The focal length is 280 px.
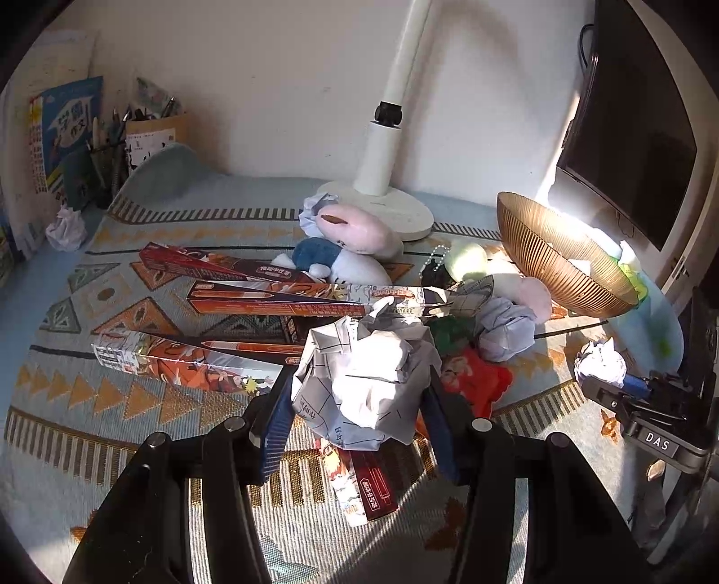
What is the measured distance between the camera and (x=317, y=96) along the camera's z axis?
1.019 feet

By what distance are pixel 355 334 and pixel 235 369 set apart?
64 millimetres

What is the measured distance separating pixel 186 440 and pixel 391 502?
90 millimetres

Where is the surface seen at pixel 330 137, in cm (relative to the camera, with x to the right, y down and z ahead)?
(-3.8, -24.1, 35.8)

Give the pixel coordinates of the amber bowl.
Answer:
[557,265]

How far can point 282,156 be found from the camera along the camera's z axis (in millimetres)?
364

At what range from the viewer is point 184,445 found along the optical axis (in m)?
0.064

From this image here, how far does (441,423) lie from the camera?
3.08 inches

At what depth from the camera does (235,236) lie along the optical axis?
25.5cm

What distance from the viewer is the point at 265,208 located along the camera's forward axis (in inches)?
12.11

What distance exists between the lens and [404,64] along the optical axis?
240mm

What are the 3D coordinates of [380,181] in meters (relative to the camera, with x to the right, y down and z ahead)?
(0.032, -0.159, 0.347)

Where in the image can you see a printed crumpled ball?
(364, 382)

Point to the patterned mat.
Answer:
(90,404)

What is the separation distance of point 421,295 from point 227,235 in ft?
0.680

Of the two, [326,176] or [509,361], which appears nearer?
[509,361]

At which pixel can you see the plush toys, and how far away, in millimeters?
[354,229], 171 millimeters

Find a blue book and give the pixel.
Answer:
(67, 130)

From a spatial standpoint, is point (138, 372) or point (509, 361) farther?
point (509, 361)

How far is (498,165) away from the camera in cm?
43.1

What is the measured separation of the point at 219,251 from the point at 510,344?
0.843 feet

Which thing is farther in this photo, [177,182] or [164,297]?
[177,182]
